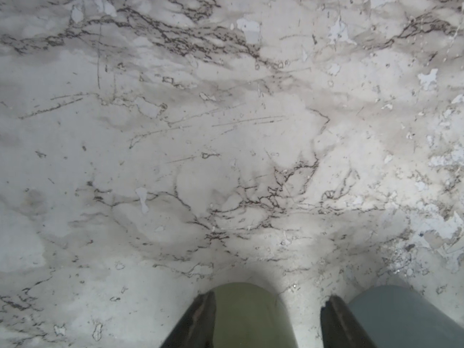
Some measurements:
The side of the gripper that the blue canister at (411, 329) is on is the right.
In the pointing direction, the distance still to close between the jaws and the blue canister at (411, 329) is 0.013 meters.
